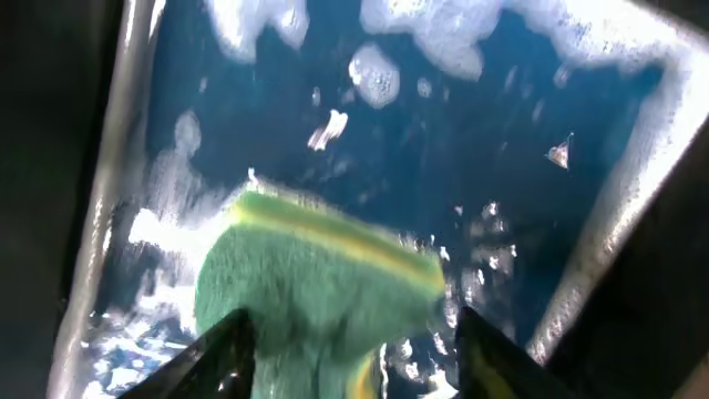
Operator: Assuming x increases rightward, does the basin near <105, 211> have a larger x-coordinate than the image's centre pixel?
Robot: No.
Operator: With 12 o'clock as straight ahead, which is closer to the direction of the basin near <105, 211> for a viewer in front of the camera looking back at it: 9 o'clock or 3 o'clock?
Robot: 3 o'clock.
